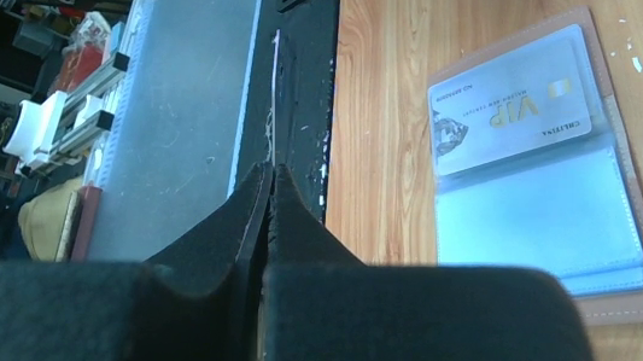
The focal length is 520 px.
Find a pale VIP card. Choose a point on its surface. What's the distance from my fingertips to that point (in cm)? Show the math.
Where the fingertips would meet: pixel (271, 176), depth ≈ 14.9 cm
Pale VIP card: pixel (512, 105), depth ≈ 27.9 cm
Ahead = object depth − fingertip depth = 27.9 − 14.9 = 13.0 cm
Right of the fingertips ≈ 12.4 cm
Down from the fingertips ≈ -2.1 cm
Distance = √(ahead² + right² + down²) = √(13.0² + 12.4² + (-2.1)²) = 18.1 cm
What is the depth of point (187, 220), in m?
0.528
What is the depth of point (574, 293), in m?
0.223
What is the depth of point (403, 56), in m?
0.375
